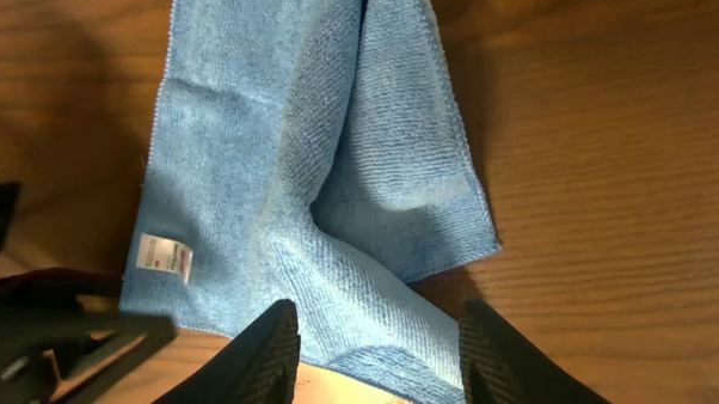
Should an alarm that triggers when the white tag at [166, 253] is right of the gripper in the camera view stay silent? yes
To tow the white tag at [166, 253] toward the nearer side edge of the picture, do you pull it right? no
